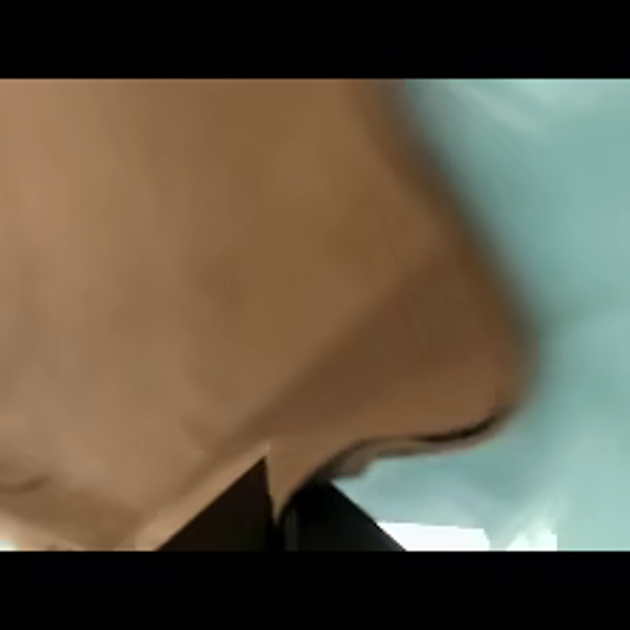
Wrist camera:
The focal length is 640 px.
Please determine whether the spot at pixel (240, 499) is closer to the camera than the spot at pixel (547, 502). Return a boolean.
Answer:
True
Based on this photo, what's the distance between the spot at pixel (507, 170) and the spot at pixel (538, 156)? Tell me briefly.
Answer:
Roughly 0.8 centimeters in a straight line.
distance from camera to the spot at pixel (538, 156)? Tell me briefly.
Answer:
Around 14.8 centimeters.
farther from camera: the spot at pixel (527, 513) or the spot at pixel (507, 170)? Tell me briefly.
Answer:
The spot at pixel (527, 513) sits farther back.
